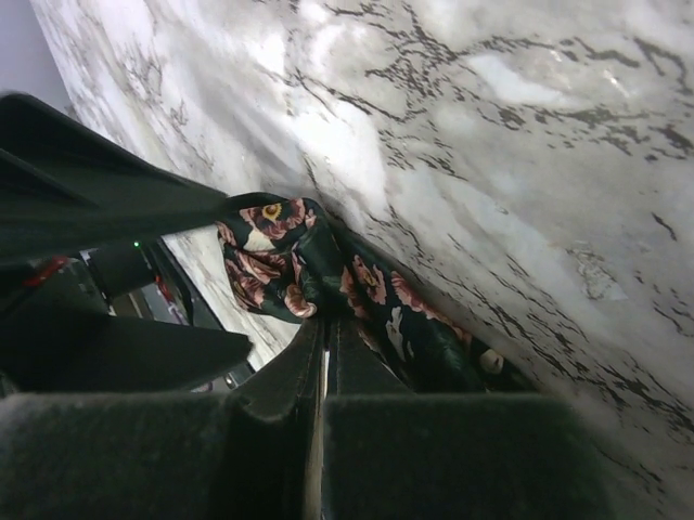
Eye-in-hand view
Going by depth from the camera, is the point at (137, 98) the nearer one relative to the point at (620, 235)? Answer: no
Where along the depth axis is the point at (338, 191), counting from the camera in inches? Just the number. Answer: 5.2
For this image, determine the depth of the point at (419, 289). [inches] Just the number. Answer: 4.7
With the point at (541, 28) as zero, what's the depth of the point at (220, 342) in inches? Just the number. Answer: 5.2
